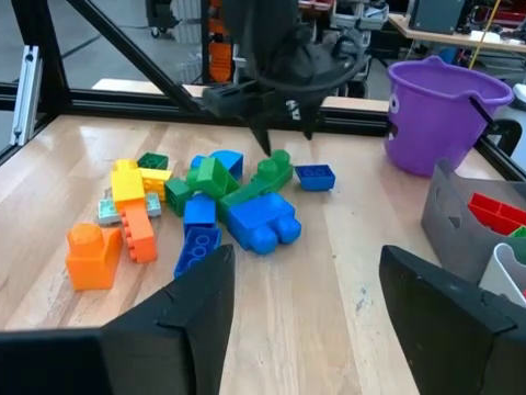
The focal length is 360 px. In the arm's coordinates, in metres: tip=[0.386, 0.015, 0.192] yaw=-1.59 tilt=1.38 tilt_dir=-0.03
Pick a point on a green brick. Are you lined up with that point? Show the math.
Green brick: at (179, 193)
Spot straight below the gripper: below the picture
Gap right in the picture: about -0.109 m
Gap up in the picture: about 0.247 m
Picture right, in the arm's axes = (cos(yaw), sin(yaw)) = (cos(-1.59), sin(-1.59)) = (-0.019, -1.000)
Picture up, in the arm's axes = (-sin(yaw), cos(yaw)) = (1.000, -0.019)
Move = gap right * picture right + gap up * picture up = -0.109 * (-0.019, -1.000) + 0.247 * (1.000, -0.019) = (0.249, 0.104) m
Target = tip + move = (0.386, 0.015) + (0.249, 0.104) = (0.635, 0.119) m
Length of the move = sqrt(0.249^2 + 0.104^2) = 0.270 m
Lined up (within 0.02 m)? 0.270 >= 0.02, so no
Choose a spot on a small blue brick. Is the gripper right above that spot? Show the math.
Small blue brick: at (317, 179)
Spot straight below the gripper: below the picture
Gap right in the picture: about 0.048 m
Gap up in the picture: about 0.317 m
Picture right, in the arm's axes = (cos(yaw), sin(yaw)) = (cos(-1.59), sin(-1.59)) = (-0.019, -1.000)
Picture up, in the arm's axes = (-sin(yaw), cos(yaw)) = (1.000, -0.019)
Move = gap right * picture right + gap up * picture up = 0.048 * (-0.019, -1.000) + 0.317 * (1.000, -0.019) = (0.316, -0.054) m
Target = tip + move = (0.386, 0.015) + (0.316, -0.054) = (0.702, -0.039) m
Length of the move = sqrt(0.316^2 + (-0.054)^2) = 0.321 m
Lined up (within 0.02 m)? 0.321 >= 0.02, so no
